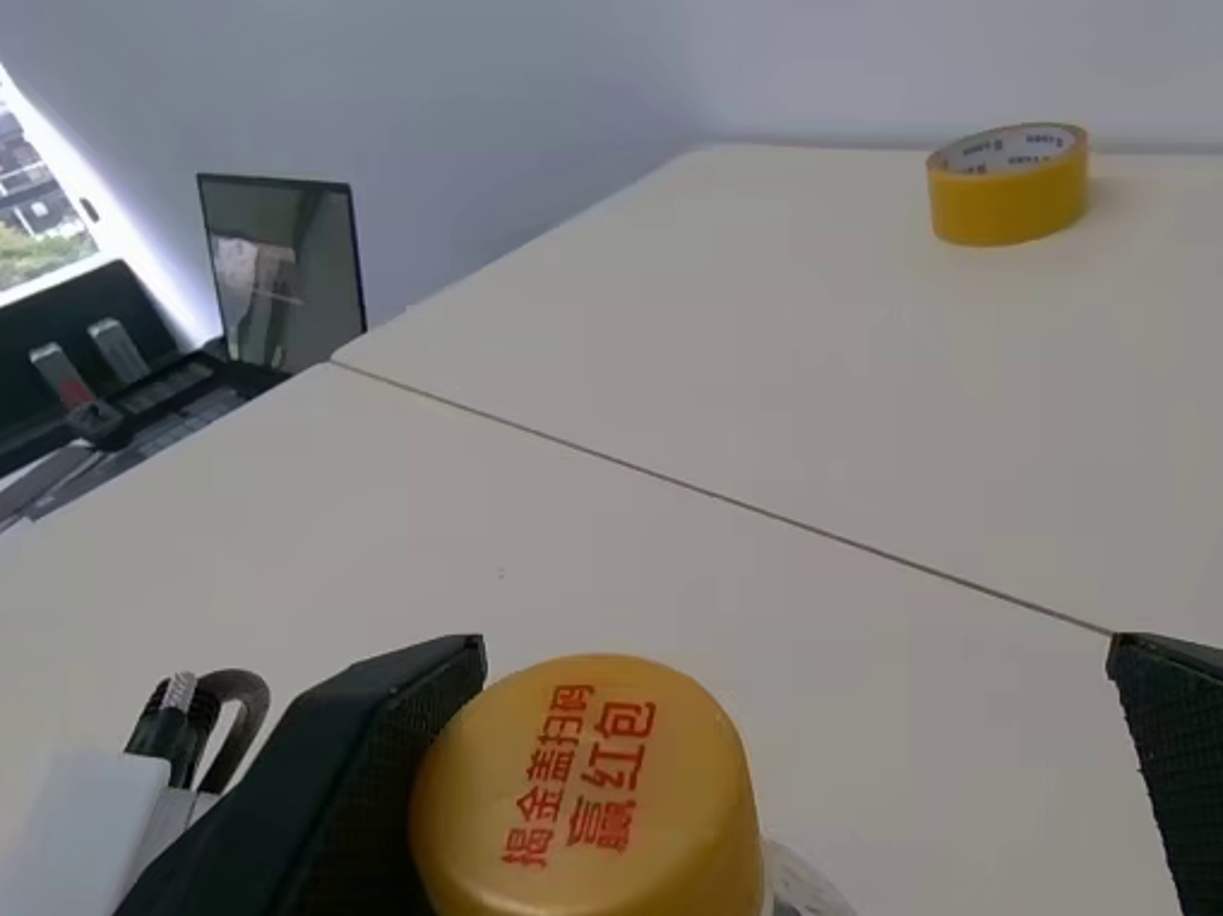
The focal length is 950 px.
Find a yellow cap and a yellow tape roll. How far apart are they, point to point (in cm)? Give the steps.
Yellow cap: pixel (582, 813), depth ~ 7.6 cm
Yellow tape roll: pixel (1010, 183), depth ~ 48.2 cm
Gap across the image ~ 27.7 cm
Depth gap = 48.2 - 7.6 = 40.6 cm
Total distance = sqrt(gap across the image**2 + depth gap**2) = sqrt(27.7**2 + 40.6**2) = 49.1 cm
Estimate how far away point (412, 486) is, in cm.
45.5
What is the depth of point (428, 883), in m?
0.074
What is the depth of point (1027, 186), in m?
0.481
